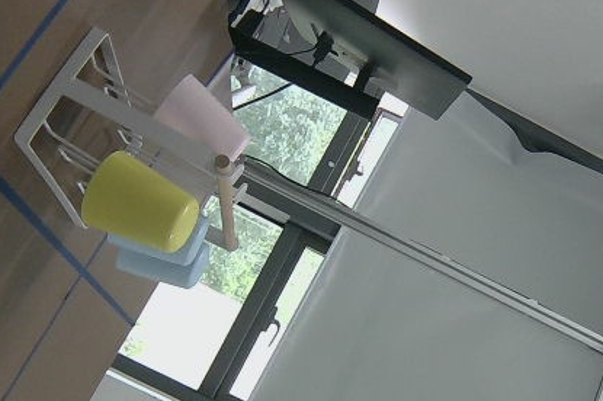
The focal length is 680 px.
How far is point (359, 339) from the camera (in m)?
2.625
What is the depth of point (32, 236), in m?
0.708
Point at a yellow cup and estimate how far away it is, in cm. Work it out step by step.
Position in the image: (134, 204)
Opposite edges: (90, 180), (191, 231)
Span in pixels = √((191 - 90)² + (231 - 180)²) = 113 px
Real span ≈ 9.6 cm
Distance = focal length × real span / span in pixels = 680 × 9.6 / 113 = 57.8 cm
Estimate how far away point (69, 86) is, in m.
0.602
